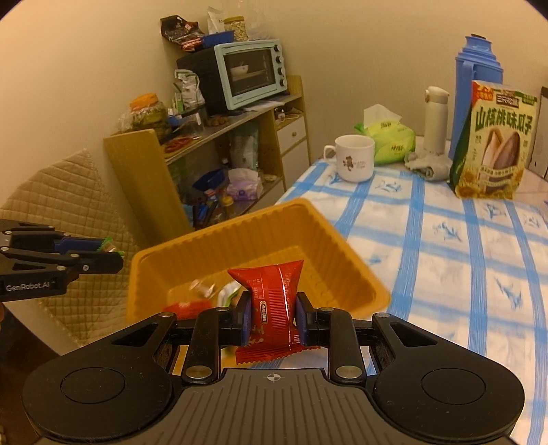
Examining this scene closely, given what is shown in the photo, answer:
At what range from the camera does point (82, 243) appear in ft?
0.637

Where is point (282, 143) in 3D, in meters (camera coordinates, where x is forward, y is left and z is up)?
(1.173, -0.043, 0.447)

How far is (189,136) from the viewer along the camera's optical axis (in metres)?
0.832

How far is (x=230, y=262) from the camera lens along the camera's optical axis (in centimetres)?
37.9

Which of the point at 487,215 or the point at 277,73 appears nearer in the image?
the point at 487,215

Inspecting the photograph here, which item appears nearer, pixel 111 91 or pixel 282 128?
pixel 111 91

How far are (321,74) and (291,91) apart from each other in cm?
19.7

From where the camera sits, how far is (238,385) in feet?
0.172

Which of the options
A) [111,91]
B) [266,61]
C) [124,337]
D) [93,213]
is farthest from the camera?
[266,61]

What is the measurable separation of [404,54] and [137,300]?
49.89 inches

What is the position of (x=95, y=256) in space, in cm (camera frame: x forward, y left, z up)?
(16.4, 13.8, -1.5)

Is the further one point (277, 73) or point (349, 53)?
point (277, 73)

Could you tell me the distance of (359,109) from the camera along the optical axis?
1.114 m

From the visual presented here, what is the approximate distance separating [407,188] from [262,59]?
975 mm

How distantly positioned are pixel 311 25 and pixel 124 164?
1063 millimetres

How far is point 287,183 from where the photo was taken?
1.314m

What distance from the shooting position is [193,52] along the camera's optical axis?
860 mm

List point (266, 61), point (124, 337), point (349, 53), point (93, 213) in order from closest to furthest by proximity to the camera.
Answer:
1. point (124, 337)
2. point (93, 213)
3. point (349, 53)
4. point (266, 61)

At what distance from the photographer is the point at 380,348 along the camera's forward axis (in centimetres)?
7.4

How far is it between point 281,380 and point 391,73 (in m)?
1.268

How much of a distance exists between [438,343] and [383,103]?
126.4cm

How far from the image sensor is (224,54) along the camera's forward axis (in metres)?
0.811

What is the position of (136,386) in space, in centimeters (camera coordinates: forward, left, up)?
(4.7, 3.2, -3.5)
